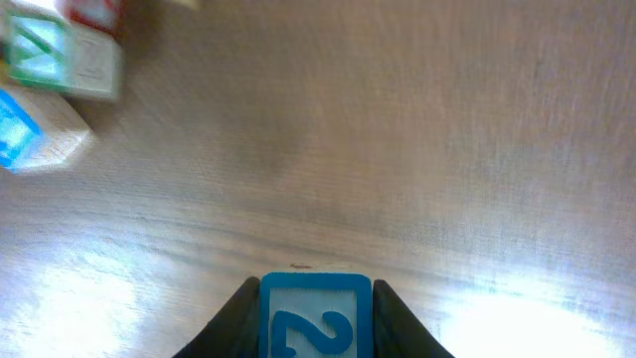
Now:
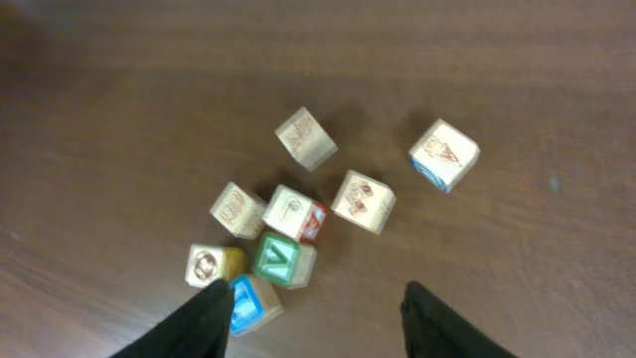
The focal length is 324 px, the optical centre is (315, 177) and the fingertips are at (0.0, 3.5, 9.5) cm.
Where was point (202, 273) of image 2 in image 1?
out of view
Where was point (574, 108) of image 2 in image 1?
out of view
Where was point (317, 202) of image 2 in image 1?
out of view
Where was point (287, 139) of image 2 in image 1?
out of view
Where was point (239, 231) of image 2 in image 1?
out of view
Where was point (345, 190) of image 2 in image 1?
out of view
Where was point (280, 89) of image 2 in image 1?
out of view
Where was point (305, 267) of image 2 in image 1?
[105, 68]
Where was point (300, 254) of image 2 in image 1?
[75, 40]
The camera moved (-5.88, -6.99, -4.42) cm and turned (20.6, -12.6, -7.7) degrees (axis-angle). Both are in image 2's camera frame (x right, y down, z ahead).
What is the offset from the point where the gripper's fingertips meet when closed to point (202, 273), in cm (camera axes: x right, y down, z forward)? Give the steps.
Same point in image 1: out of view, so can't triangulate
Depth: about 24.5 cm
Right of the camera = (x - centre x) * depth / focal length = (202 - 315) * 24.5 / 324 = -8.5 cm
Down from the camera = (y - centre y) * depth / focal length = (273 - 177) * 24.5 / 324 = 7.3 cm
From the fingertips = (right, down, depth) - fingertips = (-8.5, 7.3, 24.5) - (0.0, 3.5, 9.5) = (-8.5, 3.8, 15.0) cm
If I closed now, would that point be between the fingertips? no
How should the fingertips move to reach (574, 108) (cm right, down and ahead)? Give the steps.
Same point in image 1: out of view, so can't triangulate
Depth: about 21.5 cm
Right of the camera: about 17.5 cm
Down from the camera: about -4.6 cm
From the fingertips = (right, down, depth) - fingertips = (17.5, -4.6, 21.5) - (0.0, 3.5, 9.5) = (17.5, -8.1, 12.0) cm
If I closed now, would that point be between the fingertips? no
